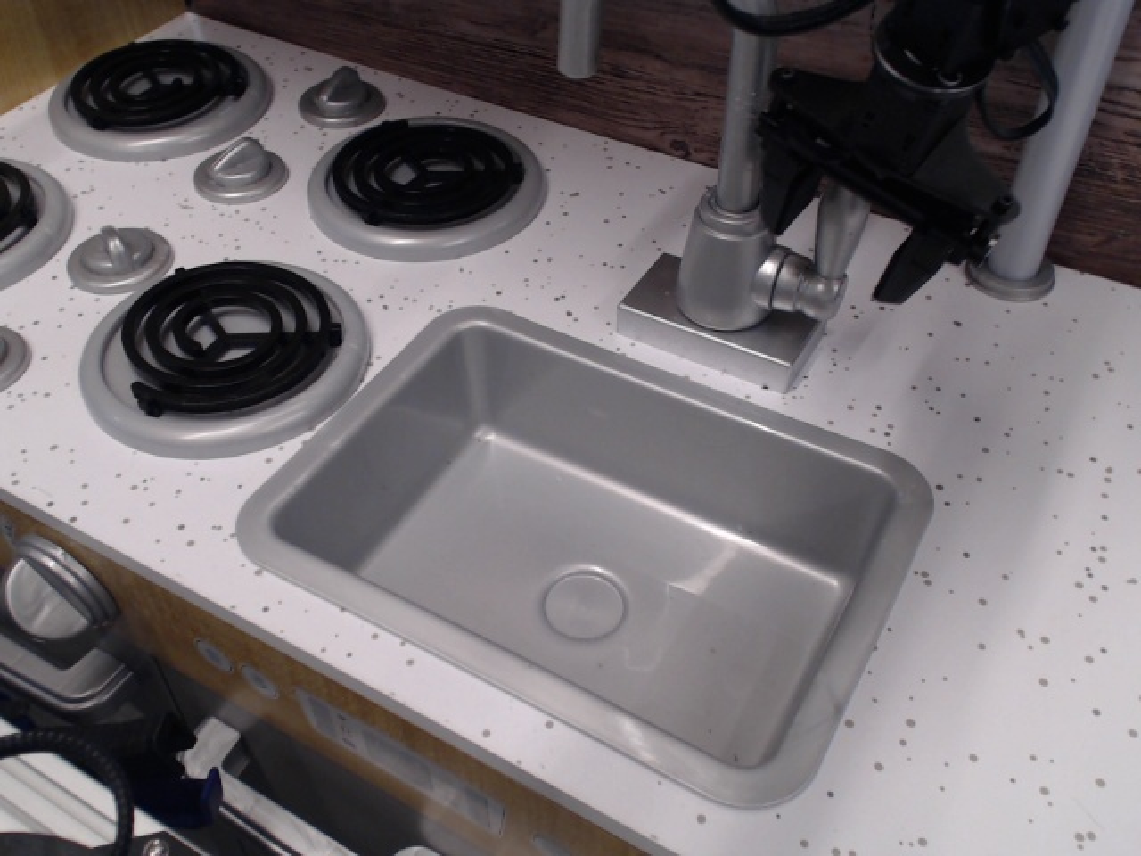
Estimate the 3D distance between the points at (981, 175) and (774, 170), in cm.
7.7
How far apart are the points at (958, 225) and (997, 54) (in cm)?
7.2
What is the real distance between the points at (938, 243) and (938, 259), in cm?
0.8
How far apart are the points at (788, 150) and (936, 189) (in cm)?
5.8
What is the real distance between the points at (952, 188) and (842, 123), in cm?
4.6
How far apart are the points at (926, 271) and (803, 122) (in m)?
0.07
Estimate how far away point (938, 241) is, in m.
0.40
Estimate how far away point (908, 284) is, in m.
0.42
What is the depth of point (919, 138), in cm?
37.3
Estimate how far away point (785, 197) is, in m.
0.43
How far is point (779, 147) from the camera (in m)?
0.41
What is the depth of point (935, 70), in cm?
34.8
